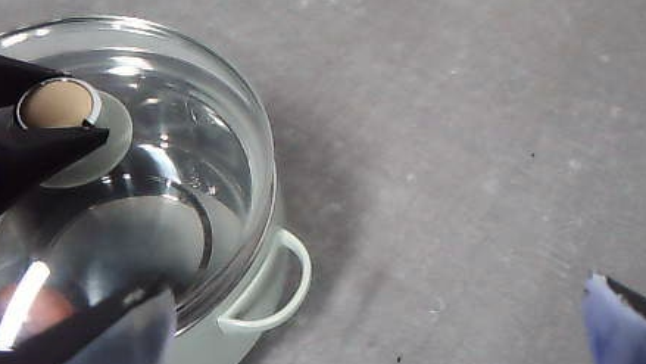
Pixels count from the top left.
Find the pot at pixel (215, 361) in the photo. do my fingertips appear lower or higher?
Higher.
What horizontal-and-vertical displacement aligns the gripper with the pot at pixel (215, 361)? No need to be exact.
Left by 108 mm, then down by 208 mm.
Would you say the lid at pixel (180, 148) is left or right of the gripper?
Left.
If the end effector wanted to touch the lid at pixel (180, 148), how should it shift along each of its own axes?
Left by 157 mm, then down by 108 mm, then forward by 375 mm.
